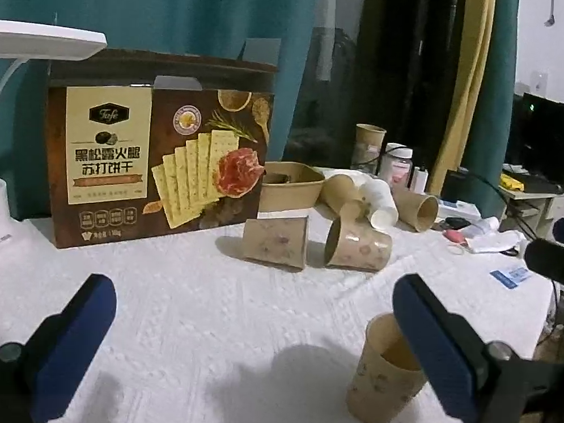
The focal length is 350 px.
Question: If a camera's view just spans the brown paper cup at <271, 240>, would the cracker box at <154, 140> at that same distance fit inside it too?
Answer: no

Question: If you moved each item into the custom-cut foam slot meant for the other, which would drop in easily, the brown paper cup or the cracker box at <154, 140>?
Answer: the brown paper cup

